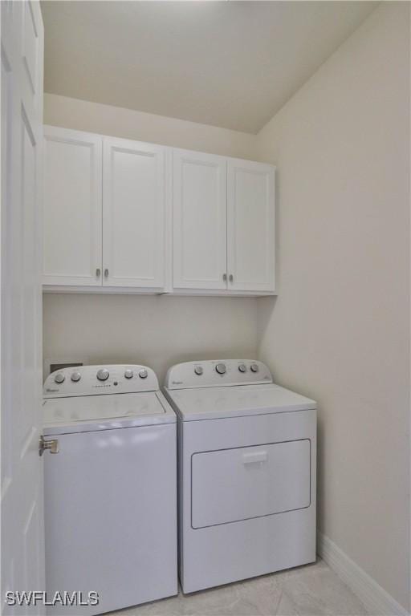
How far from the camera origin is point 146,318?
220cm

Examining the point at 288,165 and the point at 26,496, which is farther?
the point at 288,165

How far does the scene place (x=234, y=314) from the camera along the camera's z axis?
243 centimetres

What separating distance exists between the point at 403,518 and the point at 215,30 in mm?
2297

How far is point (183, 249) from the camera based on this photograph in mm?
1955

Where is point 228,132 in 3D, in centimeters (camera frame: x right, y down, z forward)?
(17, -131, 240)

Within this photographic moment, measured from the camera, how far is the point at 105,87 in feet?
6.30

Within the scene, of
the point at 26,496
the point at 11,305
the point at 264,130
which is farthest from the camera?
the point at 264,130

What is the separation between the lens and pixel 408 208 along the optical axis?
1276 millimetres

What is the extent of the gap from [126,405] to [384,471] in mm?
1219

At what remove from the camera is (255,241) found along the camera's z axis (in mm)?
2133

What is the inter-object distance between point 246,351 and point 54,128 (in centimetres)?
186

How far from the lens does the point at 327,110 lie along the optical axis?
5.62ft

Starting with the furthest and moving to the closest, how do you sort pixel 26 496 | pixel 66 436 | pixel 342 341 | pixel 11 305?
pixel 342 341
pixel 66 436
pixel 26 496
pixel 11 305

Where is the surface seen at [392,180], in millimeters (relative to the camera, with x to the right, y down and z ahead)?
(785, -533, 1344)

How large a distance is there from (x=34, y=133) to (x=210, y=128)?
1.65 metres

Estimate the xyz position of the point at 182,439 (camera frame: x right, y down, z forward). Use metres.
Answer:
(-0.11, 0.61, 1.49)

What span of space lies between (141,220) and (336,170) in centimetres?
109

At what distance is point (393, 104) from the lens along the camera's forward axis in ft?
4.38

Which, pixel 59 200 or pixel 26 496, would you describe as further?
pixel 59 200

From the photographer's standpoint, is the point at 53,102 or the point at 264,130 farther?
the point at 264,130

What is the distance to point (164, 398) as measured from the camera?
187cm

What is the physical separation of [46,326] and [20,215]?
131cm
